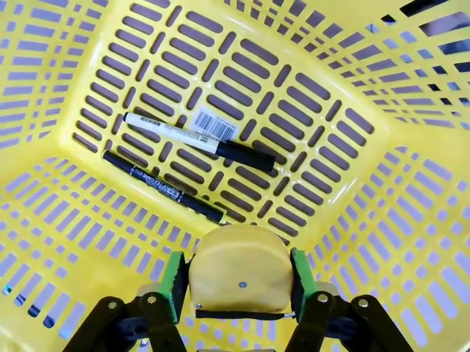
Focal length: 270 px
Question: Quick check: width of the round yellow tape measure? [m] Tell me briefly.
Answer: 0.049 m wide.

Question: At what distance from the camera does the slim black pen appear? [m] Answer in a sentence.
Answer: Its depth is about 0.238 m.

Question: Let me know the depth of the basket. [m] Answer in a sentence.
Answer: I'd say 0.209 m.

